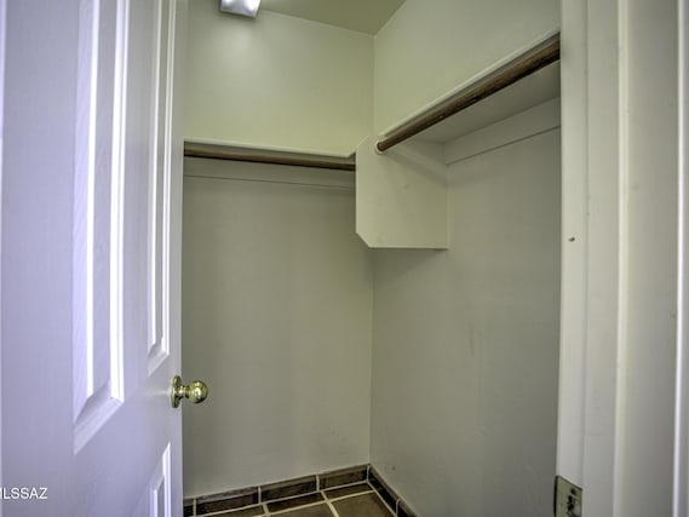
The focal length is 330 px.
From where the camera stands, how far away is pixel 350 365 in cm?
179

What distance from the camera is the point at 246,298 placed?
161cm

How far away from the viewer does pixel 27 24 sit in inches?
9.1

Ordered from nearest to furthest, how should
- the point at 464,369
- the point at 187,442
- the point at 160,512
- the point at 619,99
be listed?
1. the point at 619,99
2. the point at 160,512
3. the point at 464,369
4. the point at 187,442

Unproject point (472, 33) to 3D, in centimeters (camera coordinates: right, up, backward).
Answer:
(44, 77, -114)

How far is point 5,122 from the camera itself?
0.69 ft

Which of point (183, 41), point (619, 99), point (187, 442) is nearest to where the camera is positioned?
point (619, 99)

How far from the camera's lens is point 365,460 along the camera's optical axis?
181 centimetres

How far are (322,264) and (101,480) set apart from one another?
1405mm

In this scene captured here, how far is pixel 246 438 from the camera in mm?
1604

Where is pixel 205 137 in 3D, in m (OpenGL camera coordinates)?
(-0.65, 0.56, -1.49)

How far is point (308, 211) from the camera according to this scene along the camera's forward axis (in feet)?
5.56

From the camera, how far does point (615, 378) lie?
1.32 feet

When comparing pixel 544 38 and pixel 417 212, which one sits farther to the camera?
pixel 417 212

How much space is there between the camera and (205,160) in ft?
4.85

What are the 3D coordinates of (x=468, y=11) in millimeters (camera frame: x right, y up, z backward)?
(427, 859, -1158)

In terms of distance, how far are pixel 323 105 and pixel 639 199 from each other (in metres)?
1.54

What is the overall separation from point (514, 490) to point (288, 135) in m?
1.66

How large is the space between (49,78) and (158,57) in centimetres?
39

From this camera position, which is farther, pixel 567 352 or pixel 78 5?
pixel 567 352

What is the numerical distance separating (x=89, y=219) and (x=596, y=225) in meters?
0.60

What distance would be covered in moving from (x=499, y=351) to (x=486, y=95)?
77 cm
